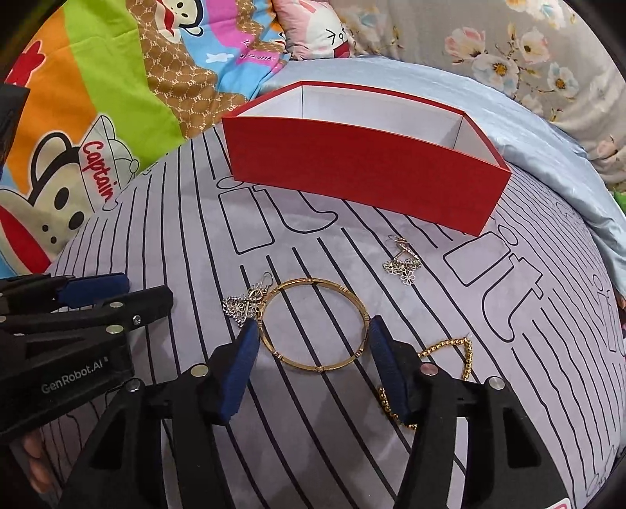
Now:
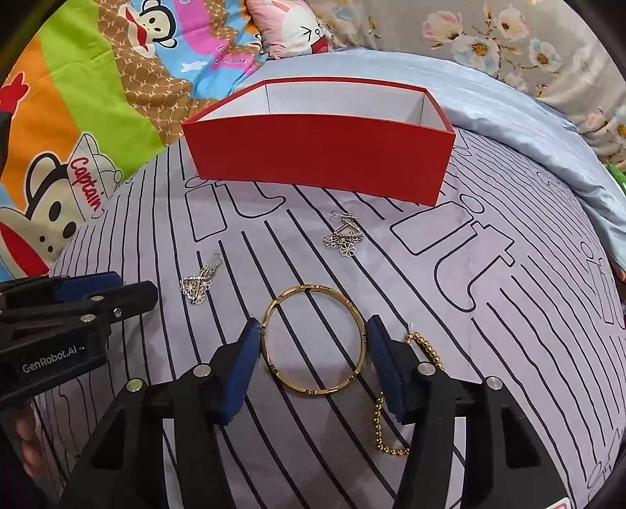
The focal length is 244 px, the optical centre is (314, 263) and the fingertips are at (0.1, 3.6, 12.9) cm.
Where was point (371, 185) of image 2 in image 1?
[420, 209]
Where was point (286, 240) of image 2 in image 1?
[344, 262]
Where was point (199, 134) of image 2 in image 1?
[237, 130]
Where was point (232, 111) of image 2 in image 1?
[270, 109]
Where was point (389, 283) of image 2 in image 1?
[445, 313]
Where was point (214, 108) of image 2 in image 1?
[253, 104]
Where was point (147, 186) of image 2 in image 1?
[170, 181]
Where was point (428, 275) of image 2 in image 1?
[477, 307]
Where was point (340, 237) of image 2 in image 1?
[400, 263]
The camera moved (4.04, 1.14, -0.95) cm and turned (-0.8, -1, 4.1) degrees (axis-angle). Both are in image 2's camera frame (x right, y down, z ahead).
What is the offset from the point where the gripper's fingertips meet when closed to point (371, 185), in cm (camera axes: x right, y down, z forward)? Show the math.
Same point in image 1: (420, 209)
Lens distortion: too large to triangulate
Depth by eye ≈ 17.9 cm
Right of the camera ≈ 4.4 cm
Down from the camera ≈ -6.1 cm
Offset = (right, down, depth) − fingertips = (4.4, -6.1, 17.9) − (0.1, 3.6, 12.9) = (4.3, -9.7, 5.0) cm
Is that point where the fingertips would close? no
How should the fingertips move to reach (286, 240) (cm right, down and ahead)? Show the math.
Same point in image 1: (344, 262)
Lens distortion: small
With the camera's turn undone = (344, 262) rotated by (0.8, 1, -4.1) degrees = (348, 256)
Disparity in x = 348 − 286 = 62 px
Pixels from centre = 348 − 314 = 34 px
Depth = (focal length × move right − pixels from centre × move ahead) / disparity = (244 × 4.04 − 34 × (-0.95)) / 62 = (985.76 − (-32.3)) / 62 = 1018.06 / 62 = 16.4 cm
Right of the camera = (x − centre x) × depth / focal length = (286 − 314) × 16.4 / 244 = -1.9 cm
Down from the camera = (y − centre y) × depth / focal length = (240 − 263) × 16.4 / 244 = -1.5 cm
Offset = (right, down, depth) − fingertips = (-1.9, -1.5, 16.4) − (0.1, 3.6, 12.9) = (-2.0, -5.1, 3.5) cm
Is that point where the fingertips would close? no
